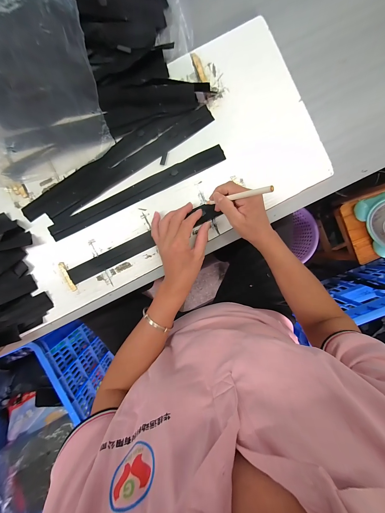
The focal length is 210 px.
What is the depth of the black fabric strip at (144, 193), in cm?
38.7
